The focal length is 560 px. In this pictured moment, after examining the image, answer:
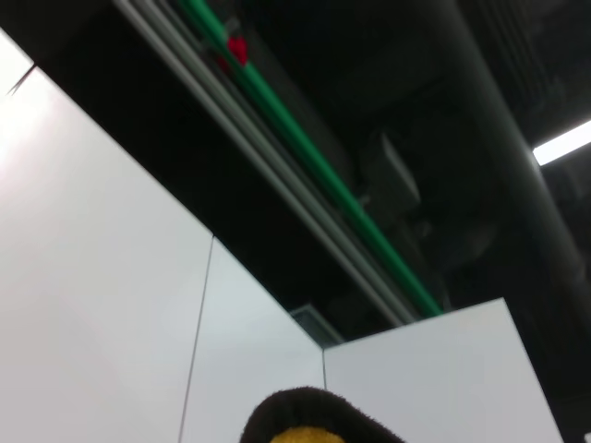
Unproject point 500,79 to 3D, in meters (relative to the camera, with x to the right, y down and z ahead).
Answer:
(1.125, -0.769, 3.020)

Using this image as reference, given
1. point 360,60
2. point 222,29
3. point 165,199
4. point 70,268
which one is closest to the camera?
point 70,268

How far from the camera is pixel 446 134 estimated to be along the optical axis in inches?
122.21

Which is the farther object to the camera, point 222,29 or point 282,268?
point 282,268

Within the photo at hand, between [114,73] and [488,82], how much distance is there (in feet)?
5.853

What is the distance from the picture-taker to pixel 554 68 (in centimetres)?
300.7

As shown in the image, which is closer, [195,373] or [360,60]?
[195,373]

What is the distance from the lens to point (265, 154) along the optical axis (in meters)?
2.368

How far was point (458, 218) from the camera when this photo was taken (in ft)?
11.593

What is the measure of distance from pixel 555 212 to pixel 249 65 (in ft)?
7.035

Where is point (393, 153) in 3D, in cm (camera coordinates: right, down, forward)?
(57.1, -38.6, 307.8)

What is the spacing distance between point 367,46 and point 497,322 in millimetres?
1956

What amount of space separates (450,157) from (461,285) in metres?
1.150

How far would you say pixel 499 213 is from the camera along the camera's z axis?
3.512 metres

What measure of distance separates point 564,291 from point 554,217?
2.413 ft

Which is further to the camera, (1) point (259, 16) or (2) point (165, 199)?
(1) point (259, 16)

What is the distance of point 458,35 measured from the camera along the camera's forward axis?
2656 mm

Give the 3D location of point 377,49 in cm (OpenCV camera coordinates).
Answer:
(42.8, -85.4, 275.9)

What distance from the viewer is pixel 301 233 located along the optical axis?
3028 mm

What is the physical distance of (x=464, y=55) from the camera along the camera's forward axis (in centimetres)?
271.3

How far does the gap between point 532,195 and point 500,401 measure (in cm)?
252.8

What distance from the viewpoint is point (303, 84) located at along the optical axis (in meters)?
2.861

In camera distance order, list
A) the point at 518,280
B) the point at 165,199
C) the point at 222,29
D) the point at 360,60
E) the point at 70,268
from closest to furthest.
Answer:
the point at 70,268 < the point at 165,199 < the point at 222,29 < the point at 360,60 < the point at 518,280
